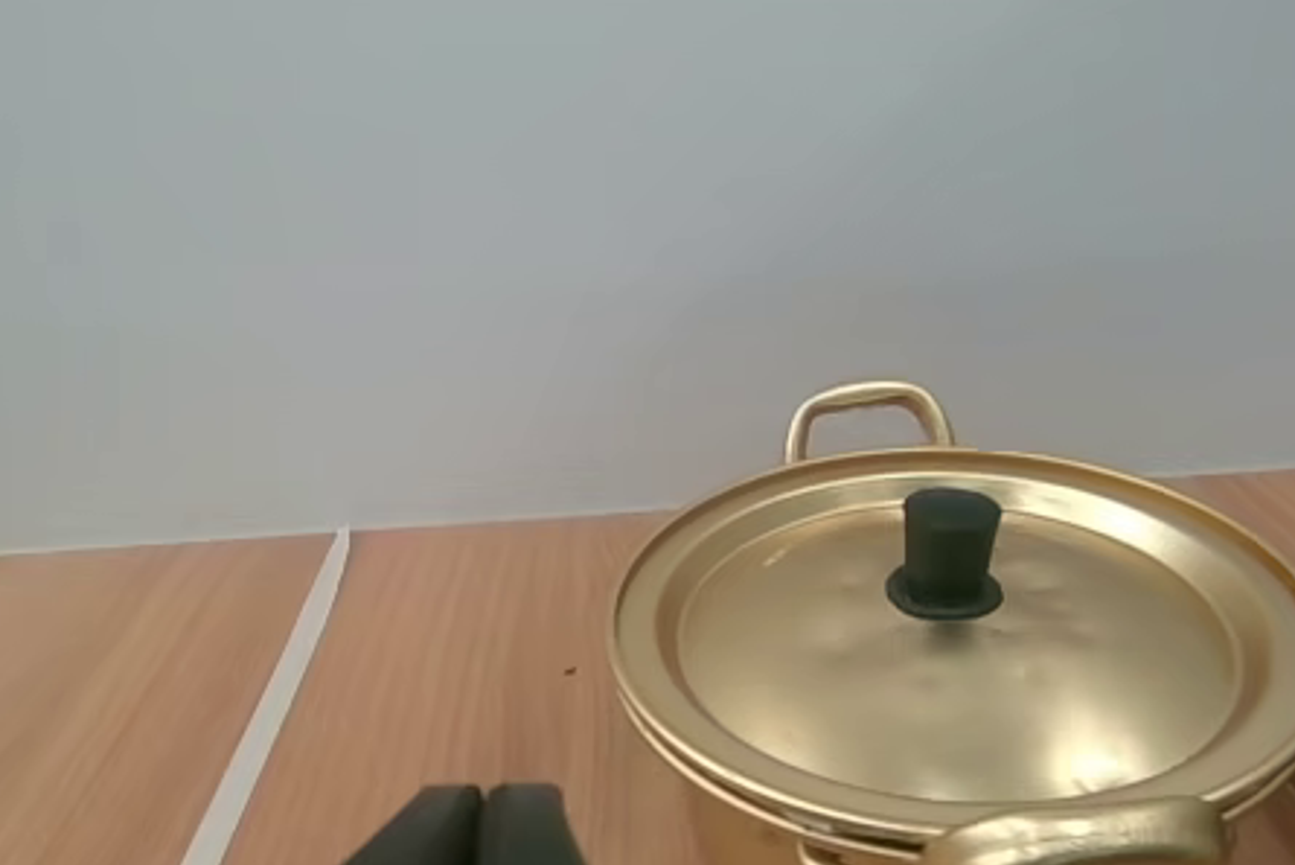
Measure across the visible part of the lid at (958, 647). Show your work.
Real size ≈ 16.2 cm
Edges: (663, 528), (1278, 777)
Size in pixels = √((1278 − 663)² + (777 − 528)²) = 663 px
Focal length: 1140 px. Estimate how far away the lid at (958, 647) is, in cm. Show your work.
Depth = focal length × real size / size in pixels = 1140 × 16.2 / 663 = 27.9 cm
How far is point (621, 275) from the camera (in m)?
0.441
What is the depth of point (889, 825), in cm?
21.4
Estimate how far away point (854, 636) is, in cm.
26.6
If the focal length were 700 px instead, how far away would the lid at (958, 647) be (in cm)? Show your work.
Depth = focal length × real size / size in pixels = 700 × 16.2 / 663 = 17.1 cm
